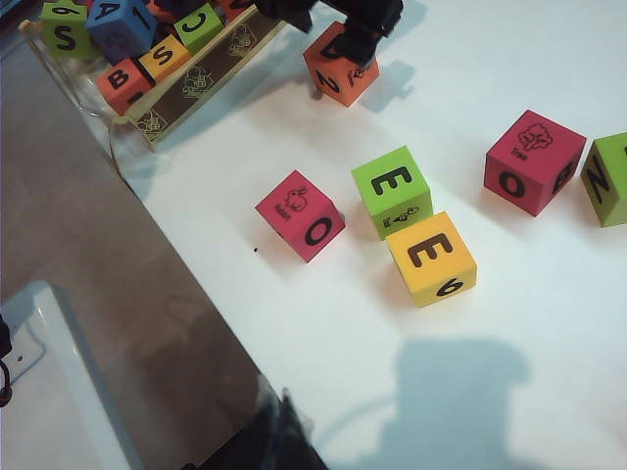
Query: If the orange block at [338, 77] should be pushed away from the red block at [532, 161], do the fingers go on its left or right side in the camera image?
(a) right
(b) left
Result: (a) right
Query: If this shot were printed on clear film and looked at from the back, would the lime-green block at [395, 191] appear on the left or right of the red block at [532, 161]?
(a) right
(b) left
Result: (a) right
Query: If a loop walks image rows from top to bottom, which of the orange block at [338, 77] or the red block at [532, 161] does it hit first?
(a) the red block
(b) the orange block
Result: (b) the orange block
Query: If this photo were rotated 90 degrees clockwise, would the yellow cube at [434, 259] end up nearer the top or bottom?
(a) bottom
(b) top
Result: (a) bottom
Query: Picture this frame reflected across its vertical center line. On which side of the yellow cube at [434, 259], left or right, does the orange block at [338, 77] land?
(a) left
(b) right
Result: (b) right
